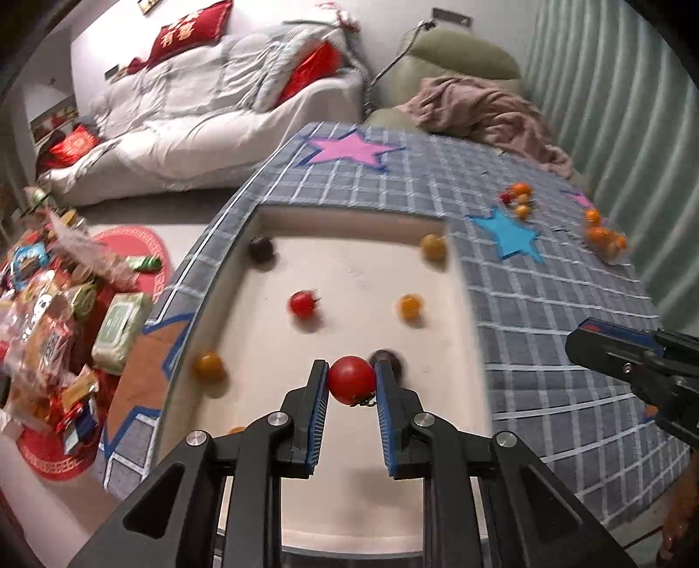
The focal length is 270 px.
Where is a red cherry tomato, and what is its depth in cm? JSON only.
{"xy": [350, 375], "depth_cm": 11.0}
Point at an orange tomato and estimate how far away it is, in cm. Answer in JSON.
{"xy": [520, 188], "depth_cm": 37.4}
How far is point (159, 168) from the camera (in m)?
0.97
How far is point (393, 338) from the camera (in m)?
0.21
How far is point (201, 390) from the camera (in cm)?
16.7
